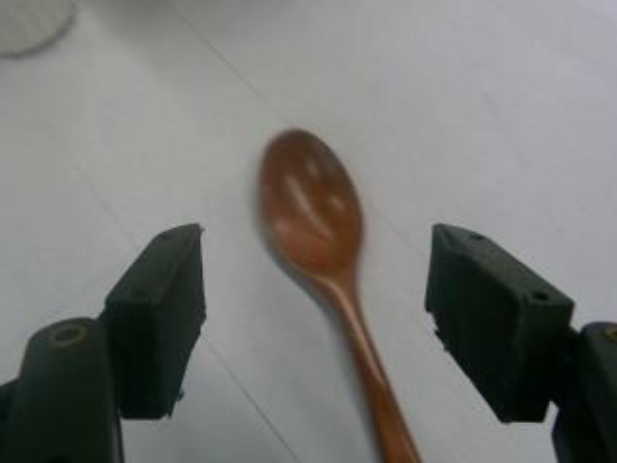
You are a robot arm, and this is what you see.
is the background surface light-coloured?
Yes, it's a whitish surface with a few thin lines on it.
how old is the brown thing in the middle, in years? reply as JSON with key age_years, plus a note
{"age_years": null, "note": "can't tell age from a photo"}
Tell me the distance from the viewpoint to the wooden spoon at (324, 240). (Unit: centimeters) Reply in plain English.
Its depth is about 17.9 centimeters.
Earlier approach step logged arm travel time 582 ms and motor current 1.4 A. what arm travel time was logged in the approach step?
The logged arm travel time was 582 ms.
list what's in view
A brown wooden spoon, two dark gripper fingers, a pale surface with thin lines, and part of a greyish rounded object at the top left.
